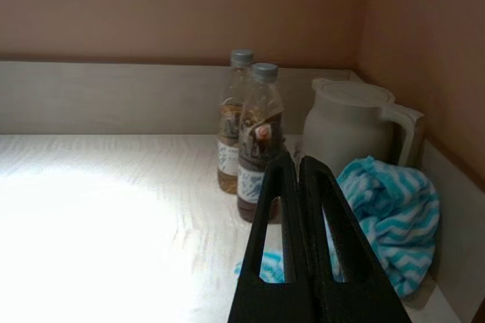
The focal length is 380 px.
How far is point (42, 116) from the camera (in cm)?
76.0
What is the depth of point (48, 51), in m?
0.703
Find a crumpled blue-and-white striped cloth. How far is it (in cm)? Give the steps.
Location: (391, 217)
Opposite edges: (370, 156), (428, 267)
Size in the image = √((428 − 370)² + (267 − 156)²) = 125 px
True size ≈ 15.7 cm
Distance = focal length × true size / size in the image = 380 × 15.7 / 125 = 47.7 cm
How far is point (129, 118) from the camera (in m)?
0.789
